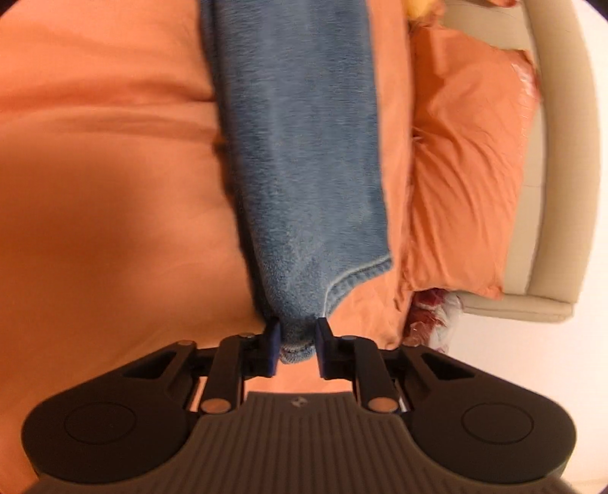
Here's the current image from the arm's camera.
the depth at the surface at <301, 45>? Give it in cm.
12.5
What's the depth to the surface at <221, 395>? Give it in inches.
2.4
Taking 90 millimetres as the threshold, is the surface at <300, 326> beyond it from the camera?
Yes
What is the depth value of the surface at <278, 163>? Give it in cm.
13.2
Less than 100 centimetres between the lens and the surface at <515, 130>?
Yes
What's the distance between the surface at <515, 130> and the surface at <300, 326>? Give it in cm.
59.9
